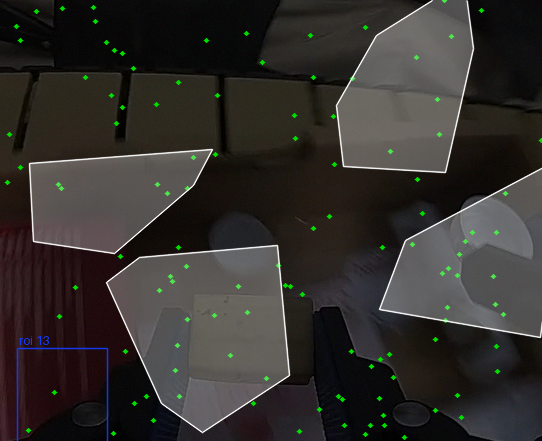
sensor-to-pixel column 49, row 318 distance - 18 cm.
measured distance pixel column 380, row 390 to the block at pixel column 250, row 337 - 4 cm.
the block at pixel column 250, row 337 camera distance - 12 cm.
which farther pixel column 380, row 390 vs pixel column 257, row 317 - Pixel column 257, row 317.
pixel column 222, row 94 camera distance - 29 cm.
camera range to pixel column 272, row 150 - 21 cm.
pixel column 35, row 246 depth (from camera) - 19 cm.
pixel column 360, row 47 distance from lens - 34 cm.
